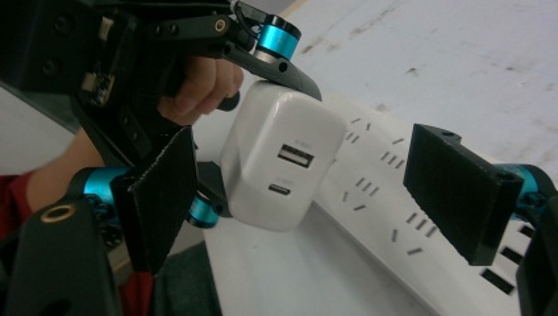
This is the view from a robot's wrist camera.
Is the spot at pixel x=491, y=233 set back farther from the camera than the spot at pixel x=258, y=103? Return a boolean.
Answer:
False
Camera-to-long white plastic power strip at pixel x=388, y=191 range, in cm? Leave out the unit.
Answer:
18.1
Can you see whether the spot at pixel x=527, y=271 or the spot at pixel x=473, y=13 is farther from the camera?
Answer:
spot at pixel x=473, y=13
